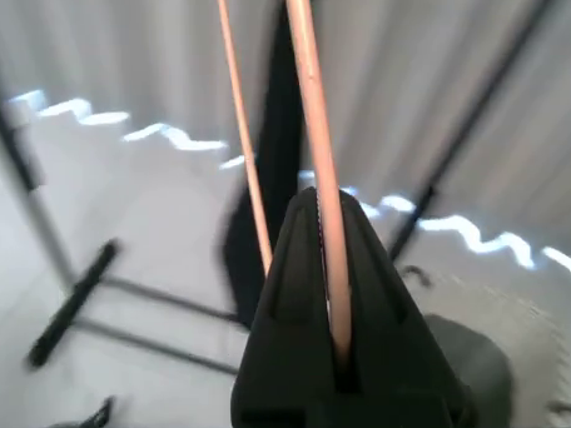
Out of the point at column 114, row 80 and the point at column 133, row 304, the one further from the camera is the point at column 114, row 80.
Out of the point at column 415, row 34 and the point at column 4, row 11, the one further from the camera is the point at column 4, row 11.
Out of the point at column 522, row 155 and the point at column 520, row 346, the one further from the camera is the point at column 522, row 155.
